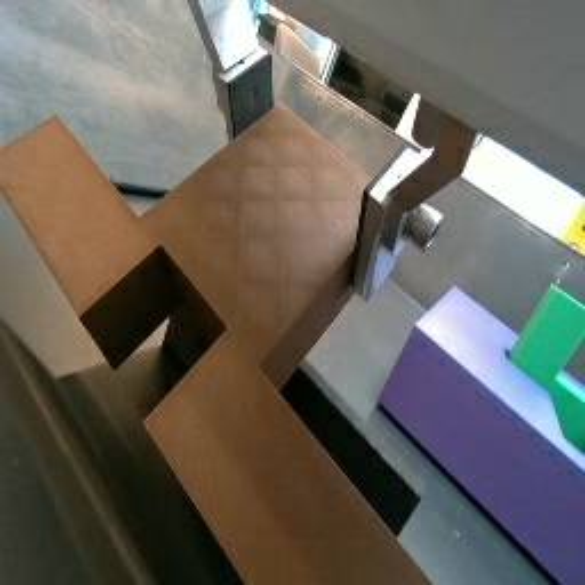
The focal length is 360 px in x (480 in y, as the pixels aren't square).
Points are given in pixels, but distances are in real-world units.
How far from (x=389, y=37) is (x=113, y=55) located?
0.31m

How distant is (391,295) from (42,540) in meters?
0.44

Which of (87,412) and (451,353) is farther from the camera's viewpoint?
(451,353)

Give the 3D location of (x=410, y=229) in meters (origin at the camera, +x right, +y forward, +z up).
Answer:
(0.041, 0.118, 0.016)

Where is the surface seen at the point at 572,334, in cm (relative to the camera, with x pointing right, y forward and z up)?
(21.9, 27.0, -2.5)

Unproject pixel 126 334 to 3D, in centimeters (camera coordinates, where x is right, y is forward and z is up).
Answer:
(-5.6, 12.6, -1.1)

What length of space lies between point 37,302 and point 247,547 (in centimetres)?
14.5

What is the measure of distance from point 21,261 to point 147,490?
0.12 m

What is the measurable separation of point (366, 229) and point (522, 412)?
16.5 centimetres

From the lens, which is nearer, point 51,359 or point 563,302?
point 51,359

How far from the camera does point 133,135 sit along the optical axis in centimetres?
30.5

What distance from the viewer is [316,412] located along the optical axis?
0.438 ft

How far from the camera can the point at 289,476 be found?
0.289ft

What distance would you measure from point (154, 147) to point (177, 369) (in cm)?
20.7

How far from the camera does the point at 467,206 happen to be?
49.7 cm

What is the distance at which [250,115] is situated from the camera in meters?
0.15

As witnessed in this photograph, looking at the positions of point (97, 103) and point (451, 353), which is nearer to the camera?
point (451, 353)

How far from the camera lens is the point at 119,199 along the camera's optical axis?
0.12 m

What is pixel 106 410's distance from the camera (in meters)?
0.14

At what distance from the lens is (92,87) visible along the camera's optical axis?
28.0cm

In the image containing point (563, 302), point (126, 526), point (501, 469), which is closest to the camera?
point (126, 526)

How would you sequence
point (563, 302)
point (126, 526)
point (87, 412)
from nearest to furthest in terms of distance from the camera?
point (126, 526) < point (87, 412) < point (563, 302)

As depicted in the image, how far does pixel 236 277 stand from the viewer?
115 millimetres
